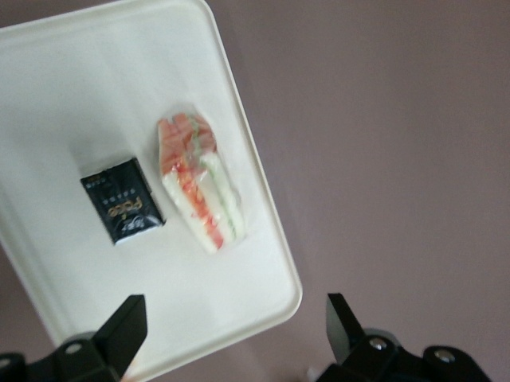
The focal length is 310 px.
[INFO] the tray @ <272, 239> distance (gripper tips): 209mm
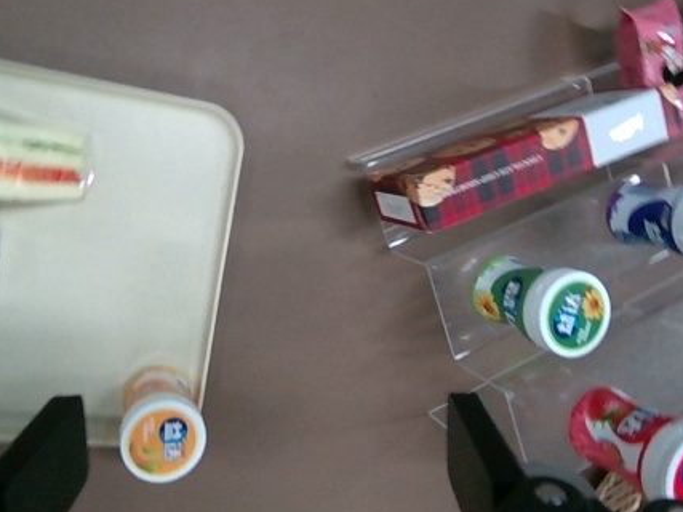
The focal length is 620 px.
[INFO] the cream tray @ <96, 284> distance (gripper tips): 345mm
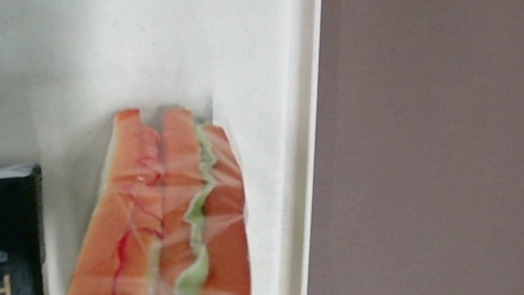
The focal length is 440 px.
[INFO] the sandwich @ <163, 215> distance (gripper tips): 38mm
